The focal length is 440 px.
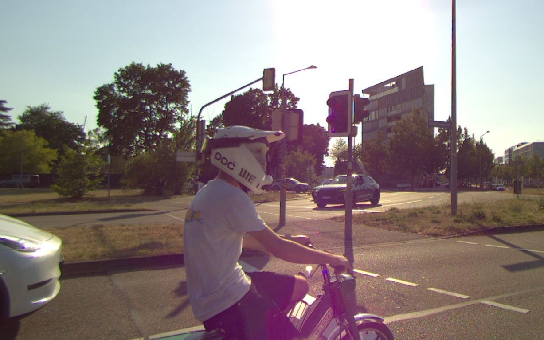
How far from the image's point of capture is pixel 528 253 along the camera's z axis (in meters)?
7.36

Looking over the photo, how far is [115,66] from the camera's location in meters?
75.3

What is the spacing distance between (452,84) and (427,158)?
57.2 meters

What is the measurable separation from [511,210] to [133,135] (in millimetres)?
71963

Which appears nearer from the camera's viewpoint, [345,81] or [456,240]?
[456,240]

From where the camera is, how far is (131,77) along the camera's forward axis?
78900mm

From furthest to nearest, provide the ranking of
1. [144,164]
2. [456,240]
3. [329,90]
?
1. [144,164]
2. [329,90]
3. [456,240]

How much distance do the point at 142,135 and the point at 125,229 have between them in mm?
74648

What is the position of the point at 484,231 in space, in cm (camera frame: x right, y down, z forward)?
(516, 144, 1009)

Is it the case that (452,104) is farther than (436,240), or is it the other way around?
(452,104)

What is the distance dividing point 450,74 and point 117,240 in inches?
428

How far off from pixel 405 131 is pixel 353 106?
219 ft

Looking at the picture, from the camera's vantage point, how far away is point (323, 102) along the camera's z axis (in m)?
9.60

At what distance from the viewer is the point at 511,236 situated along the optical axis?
9.38 meters

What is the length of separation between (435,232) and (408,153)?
60.1m

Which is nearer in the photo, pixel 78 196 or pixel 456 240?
pixel 456 240

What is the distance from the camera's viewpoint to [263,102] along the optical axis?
219 ft

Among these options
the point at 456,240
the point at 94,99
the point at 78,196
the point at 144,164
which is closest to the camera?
the point at 456,240

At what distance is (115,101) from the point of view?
7248cm

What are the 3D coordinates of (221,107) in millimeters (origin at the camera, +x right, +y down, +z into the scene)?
(-7961, -9839, 72301)

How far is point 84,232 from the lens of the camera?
9.65 m

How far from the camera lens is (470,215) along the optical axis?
38.9 feet

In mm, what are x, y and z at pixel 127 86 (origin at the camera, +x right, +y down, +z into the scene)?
(-22537, -12824, 72746)
